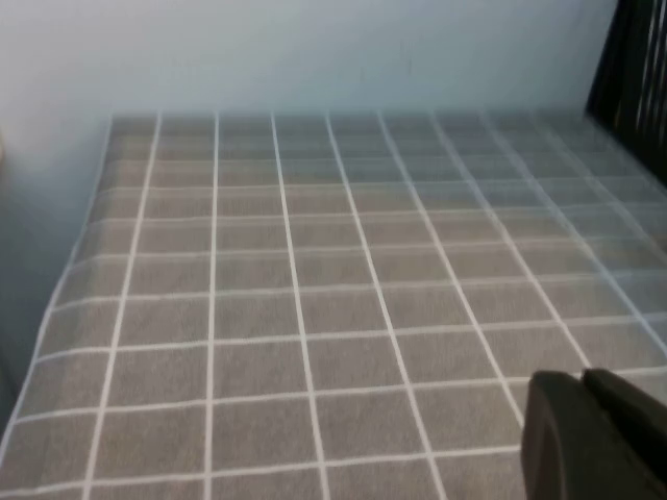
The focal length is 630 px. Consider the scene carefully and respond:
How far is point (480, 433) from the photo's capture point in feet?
0.990

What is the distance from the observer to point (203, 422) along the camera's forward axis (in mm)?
300

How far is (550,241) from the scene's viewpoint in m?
0.439

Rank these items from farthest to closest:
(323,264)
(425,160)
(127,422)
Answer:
1. (425,160)
2. (323,264)
3. (127,422)

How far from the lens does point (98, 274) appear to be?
1.277ft

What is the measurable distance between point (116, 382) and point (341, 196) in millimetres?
227

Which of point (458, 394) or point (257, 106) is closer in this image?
point (458, 394)

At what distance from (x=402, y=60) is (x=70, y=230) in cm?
37.5

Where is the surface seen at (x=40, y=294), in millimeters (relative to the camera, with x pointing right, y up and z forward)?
(-319, -39, 698)

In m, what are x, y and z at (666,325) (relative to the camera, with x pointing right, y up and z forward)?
(0.196, -0.039, 0.371)

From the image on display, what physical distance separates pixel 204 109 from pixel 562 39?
339 mm

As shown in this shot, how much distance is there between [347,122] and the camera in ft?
1.930

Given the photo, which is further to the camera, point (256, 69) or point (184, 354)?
point (256, 69)

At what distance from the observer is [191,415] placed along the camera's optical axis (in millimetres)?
304

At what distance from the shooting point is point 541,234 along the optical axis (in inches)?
17.52

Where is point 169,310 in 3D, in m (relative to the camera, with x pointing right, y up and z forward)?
(-0.093, -0.030, 0.364)

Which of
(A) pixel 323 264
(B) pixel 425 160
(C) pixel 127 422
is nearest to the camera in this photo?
(C) pixel 127 422

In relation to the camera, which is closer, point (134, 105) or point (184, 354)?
point (184, 354)

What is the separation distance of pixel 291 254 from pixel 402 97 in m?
0.261

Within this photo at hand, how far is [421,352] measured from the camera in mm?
344

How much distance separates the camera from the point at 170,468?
0.280 m

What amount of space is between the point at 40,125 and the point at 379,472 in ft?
1.529

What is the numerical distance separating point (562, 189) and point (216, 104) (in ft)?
1.029
